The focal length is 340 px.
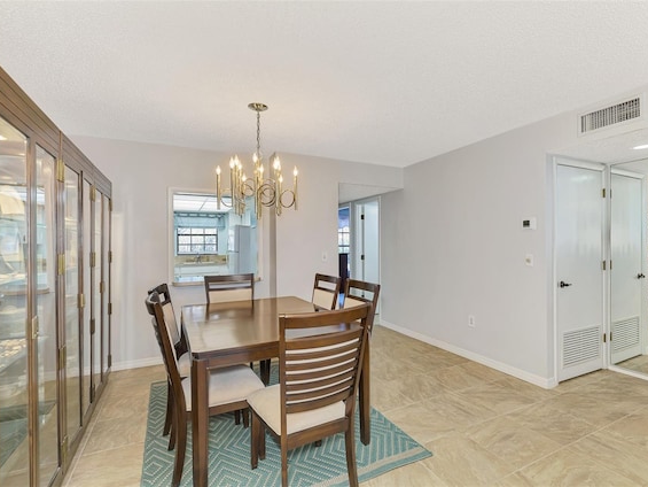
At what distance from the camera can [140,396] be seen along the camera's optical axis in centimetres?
303

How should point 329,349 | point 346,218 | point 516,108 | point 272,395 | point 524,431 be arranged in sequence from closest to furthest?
point 329,349, point 272,395, point 524,431, point 516,108, point 346,218

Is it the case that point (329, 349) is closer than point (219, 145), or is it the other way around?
point (329, 349)

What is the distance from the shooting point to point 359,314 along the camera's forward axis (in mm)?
1638

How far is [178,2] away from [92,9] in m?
0.44

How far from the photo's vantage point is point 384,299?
542 centimetres

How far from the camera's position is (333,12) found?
64.1 inches

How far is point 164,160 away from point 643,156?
195 inches

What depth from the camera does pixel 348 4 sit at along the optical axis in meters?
1.58

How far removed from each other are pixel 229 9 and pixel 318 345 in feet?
5.41

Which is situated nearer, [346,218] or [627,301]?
[627,301]

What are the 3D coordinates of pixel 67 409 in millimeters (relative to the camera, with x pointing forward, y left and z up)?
(2048, 1502, -972)

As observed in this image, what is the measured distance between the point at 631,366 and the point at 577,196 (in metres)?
1.90

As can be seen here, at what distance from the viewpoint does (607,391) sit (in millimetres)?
2895

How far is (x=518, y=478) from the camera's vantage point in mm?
1849

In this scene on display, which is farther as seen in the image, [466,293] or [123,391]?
[466,293]

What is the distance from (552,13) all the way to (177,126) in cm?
303

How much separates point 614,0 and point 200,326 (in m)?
2.88

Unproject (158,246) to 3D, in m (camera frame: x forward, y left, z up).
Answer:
(3.85, 1.84, -0.03)

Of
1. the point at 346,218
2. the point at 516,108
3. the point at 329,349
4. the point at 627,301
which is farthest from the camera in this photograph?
the point at 346,218

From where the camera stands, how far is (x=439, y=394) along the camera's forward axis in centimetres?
292

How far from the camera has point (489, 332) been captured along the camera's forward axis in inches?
141

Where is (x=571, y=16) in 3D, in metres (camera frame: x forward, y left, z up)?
(1.63, -1.24, 1.14)
